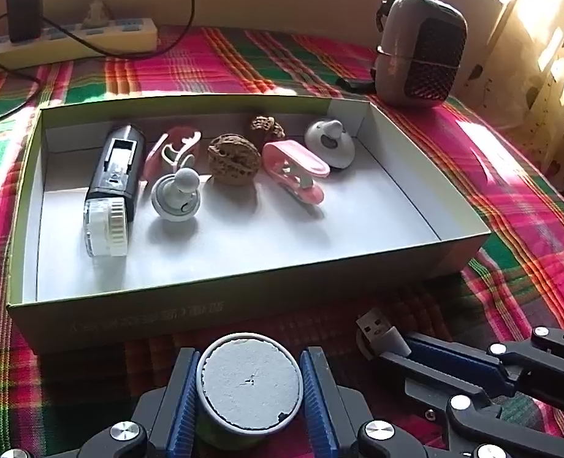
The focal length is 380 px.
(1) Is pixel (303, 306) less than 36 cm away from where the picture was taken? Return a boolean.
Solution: true
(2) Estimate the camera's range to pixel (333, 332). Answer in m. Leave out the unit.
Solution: 0.170
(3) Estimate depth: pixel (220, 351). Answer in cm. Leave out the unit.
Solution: 11.1
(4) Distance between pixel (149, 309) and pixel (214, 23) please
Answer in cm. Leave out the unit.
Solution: 50.1
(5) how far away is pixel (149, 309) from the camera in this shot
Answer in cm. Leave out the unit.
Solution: 12.9
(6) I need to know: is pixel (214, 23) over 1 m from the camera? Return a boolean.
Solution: false
